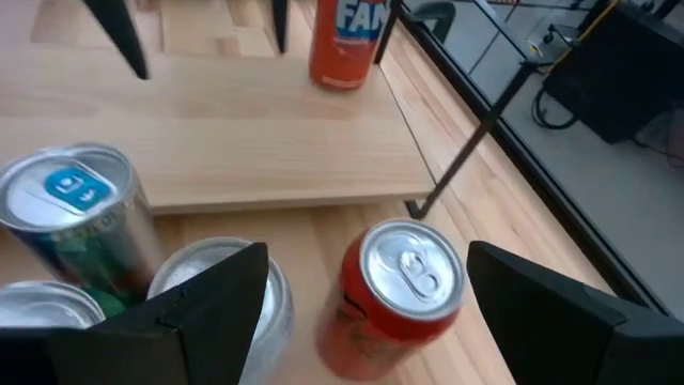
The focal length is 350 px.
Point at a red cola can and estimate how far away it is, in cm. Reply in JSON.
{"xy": [392, 304], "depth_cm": 15.3}
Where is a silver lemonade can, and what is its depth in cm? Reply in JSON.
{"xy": [41, 304], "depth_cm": 12.1}
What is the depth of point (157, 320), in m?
0.059
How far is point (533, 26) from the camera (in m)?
2.899
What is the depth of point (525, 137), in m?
1.869
